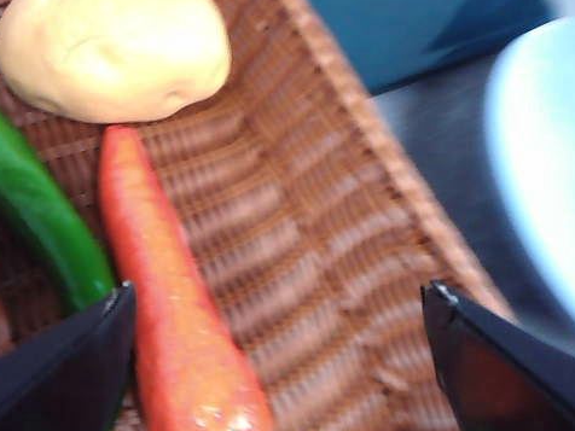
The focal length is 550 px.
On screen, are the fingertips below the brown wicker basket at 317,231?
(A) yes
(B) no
A

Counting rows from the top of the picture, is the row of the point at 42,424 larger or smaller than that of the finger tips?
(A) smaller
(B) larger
B

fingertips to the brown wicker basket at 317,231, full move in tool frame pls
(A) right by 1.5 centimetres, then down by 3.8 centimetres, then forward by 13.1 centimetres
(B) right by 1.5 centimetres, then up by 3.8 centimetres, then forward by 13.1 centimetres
A

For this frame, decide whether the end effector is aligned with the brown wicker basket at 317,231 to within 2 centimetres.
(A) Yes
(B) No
B

